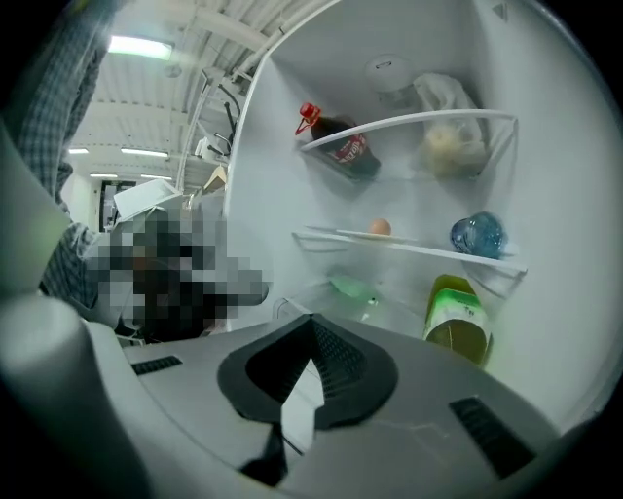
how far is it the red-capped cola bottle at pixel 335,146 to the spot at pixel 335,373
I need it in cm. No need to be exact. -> Taking depth into account, the red-capped cola bottle at pixel 335,146 and the spot at pixel 335,373 are 39 cm apart.
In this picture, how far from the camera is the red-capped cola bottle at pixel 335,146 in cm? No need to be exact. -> From where the picture was taken, the red-capped cola bottle at pixel 335,146 is about 30 cm away.
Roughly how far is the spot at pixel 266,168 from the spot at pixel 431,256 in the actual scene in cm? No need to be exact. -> The estimated distance from the spot at pixel 431,256 to the spot at pixel 266,168 is 49 cm.
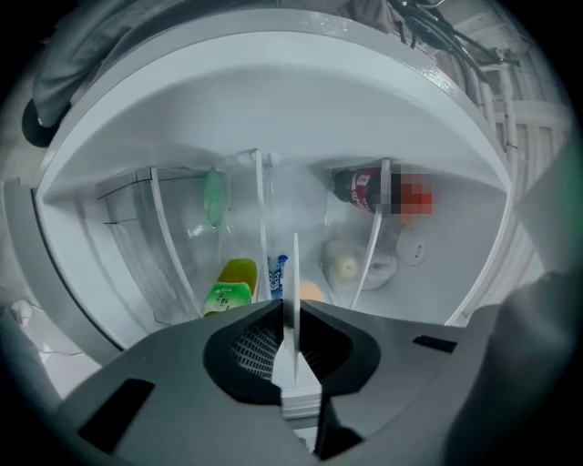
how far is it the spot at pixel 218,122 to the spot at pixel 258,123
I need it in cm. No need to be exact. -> Taking depth into account, the spot at pixel 218,122 and the spot at pixel 258,123 are 3 cm apart.
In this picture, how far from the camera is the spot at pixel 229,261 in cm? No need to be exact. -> From where the picture was taken, the spot at pixel 229,261 is about 46 cm away.
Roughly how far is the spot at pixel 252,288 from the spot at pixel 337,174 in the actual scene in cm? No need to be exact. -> The estimated distance from the spot at pixel 337,174 to the spot at pixel 252,288 is 44 cm.
